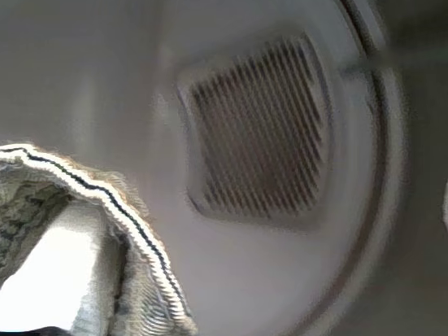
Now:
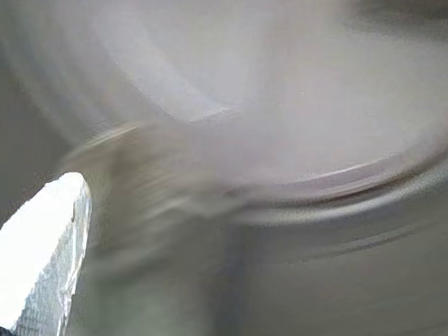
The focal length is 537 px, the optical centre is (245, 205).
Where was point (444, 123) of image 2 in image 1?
[289, 306]
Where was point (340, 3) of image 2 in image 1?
[184, 198]
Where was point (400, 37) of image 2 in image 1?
[242, 228]
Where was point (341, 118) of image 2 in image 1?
[191, 306]
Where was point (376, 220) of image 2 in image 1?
out of view
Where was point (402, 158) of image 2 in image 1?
out of view
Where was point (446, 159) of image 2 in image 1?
out of view
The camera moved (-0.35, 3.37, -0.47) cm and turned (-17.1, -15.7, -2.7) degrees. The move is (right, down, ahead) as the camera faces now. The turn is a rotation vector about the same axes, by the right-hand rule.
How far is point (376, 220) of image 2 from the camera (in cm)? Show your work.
Match in image 1: out of view, so can't triangulate
Depth by eye ≈ 64.9 cm
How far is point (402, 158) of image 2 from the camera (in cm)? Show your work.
Match in image 1: out of view, so can't triangulate
Depth by eye ≈ 65.0 cm
